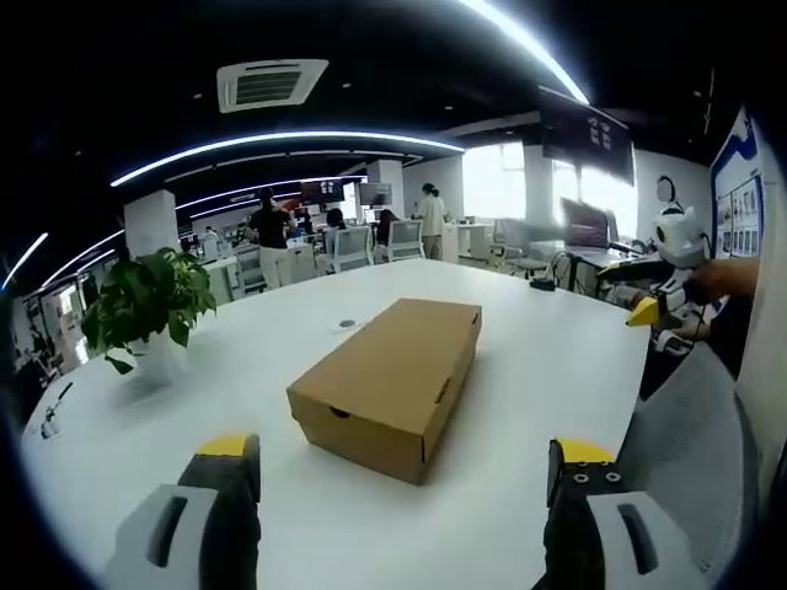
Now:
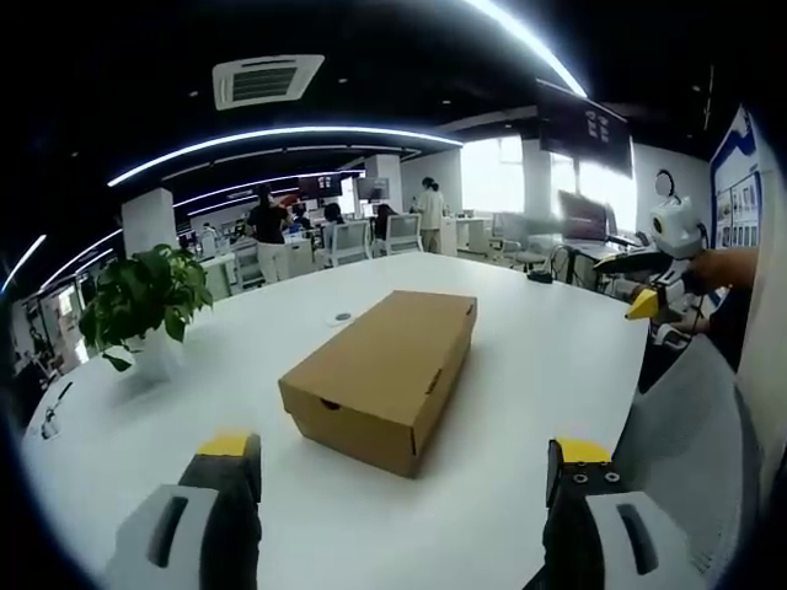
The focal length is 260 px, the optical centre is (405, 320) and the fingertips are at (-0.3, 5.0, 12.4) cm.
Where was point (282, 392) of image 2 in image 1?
[290, 400]
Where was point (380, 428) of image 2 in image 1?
[390, 436]
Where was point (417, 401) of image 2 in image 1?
[427, 410]
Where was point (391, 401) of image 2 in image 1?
[400, 410]
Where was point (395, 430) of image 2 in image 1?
[405, 439]
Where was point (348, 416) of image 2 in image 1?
[357, 424]
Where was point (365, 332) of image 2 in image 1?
[372, 340]
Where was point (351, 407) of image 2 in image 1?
[360, 416]
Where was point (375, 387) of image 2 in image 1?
[385, 396]
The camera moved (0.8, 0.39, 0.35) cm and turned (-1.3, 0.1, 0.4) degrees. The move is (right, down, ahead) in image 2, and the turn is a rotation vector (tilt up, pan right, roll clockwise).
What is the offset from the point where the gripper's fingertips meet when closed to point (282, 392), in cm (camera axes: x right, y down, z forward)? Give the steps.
Same point in image 1: (290, 400)
Lens distortion: too large to triangulate
Estimated depth ≈ 24.9 cm
Right of the camera ≈ -13.3 cm
Down from the camera ≈ 7.7 cm
From the fingertips = (right, down, depth) − fingertips = (-13.3, 7.7, 24.9) − (-0.3, 5.0, 12.4) = (-13.0, 2.7, 12.5) cm
Between the fingers? no
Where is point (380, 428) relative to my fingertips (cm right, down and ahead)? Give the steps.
Same point in image 1: (390, 436)
Lens distortion: small
Without the rotation = (390, 436) rotated by (1.3, -0.1, -0.4) degrees = (390, 429)
Disparity in x = 390 − 380 = 10 px
Pixels from centre = 390 − 405 = -15 px
Depth = (focal length × move right − pixels from centre × move ahead) / disparity = (260 × 0.8 − (-15) × 0.35) / 10 = (208 − (-5.25)) / 10 = 213.25 / 10 = 21.3 cm
Right of the camera ≈ -2.2 cm
Down from the camera ≈ 9.4 cm
From the fingertips = (right, down, depth) − fingertips = (-2.2, 9.4, 21.3) − (-0.3, 5.0, 12.4) = (-1.9, 4.4, 8.9) cm
Between the fingers? no
